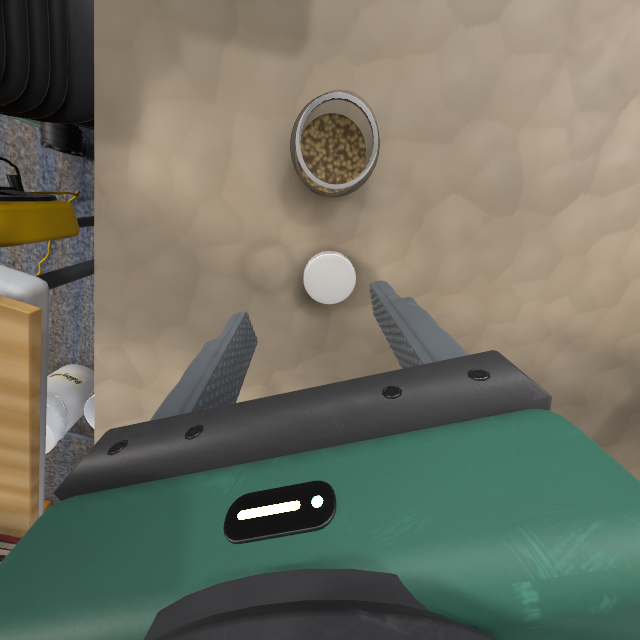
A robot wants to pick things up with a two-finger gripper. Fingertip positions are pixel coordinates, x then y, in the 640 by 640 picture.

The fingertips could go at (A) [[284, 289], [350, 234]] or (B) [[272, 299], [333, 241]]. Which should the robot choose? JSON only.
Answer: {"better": "A", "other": "slips"}

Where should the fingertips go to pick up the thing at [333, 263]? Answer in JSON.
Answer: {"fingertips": [[293, 283], [364, 269]]}

